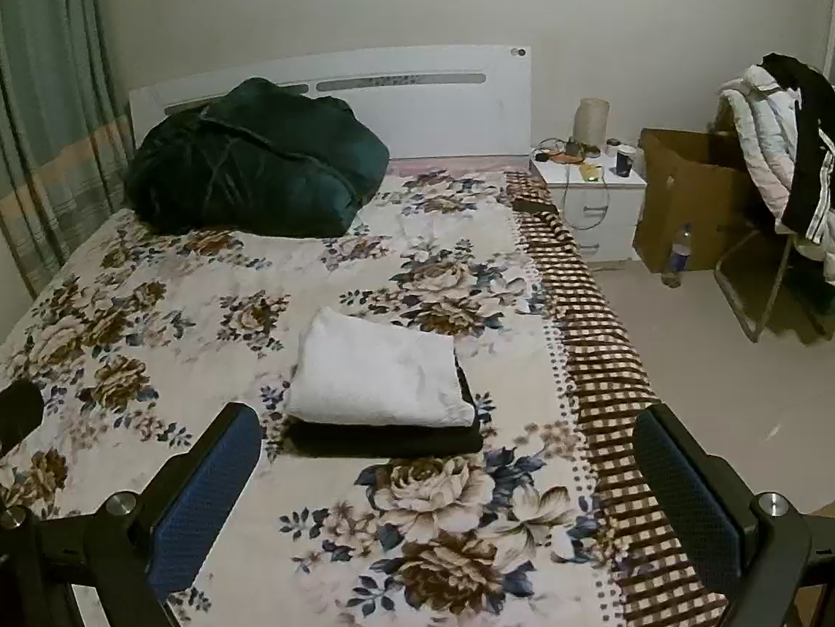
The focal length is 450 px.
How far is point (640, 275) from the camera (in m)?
1.923
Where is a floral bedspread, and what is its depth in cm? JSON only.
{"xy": [433, 594], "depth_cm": 51.0}
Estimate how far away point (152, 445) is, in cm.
67.3
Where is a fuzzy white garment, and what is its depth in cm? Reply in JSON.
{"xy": [360, 373], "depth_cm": 68.6}
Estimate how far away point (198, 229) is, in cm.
127.1
